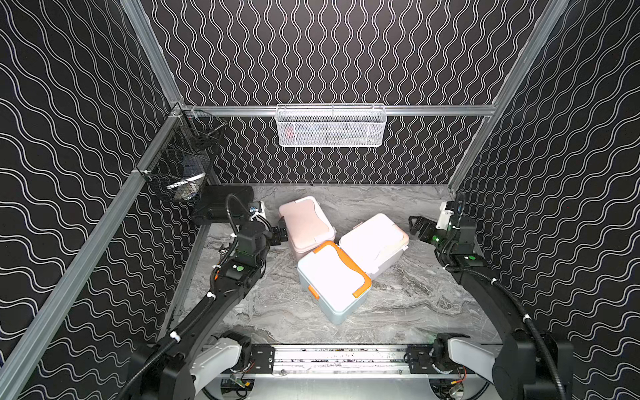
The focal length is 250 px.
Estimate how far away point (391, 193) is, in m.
1.205
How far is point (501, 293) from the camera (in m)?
0.510
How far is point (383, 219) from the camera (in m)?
0.915
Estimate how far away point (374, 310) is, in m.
0.856
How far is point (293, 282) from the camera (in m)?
0.919
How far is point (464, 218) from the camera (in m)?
0.621
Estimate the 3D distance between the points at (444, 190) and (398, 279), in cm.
56.3
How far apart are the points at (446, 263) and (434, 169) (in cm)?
70.0
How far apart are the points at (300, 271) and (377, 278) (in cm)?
30.7
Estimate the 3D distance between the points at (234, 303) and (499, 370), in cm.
52.7
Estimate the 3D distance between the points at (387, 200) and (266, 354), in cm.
80.6
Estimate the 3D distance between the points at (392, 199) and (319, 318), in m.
0.639
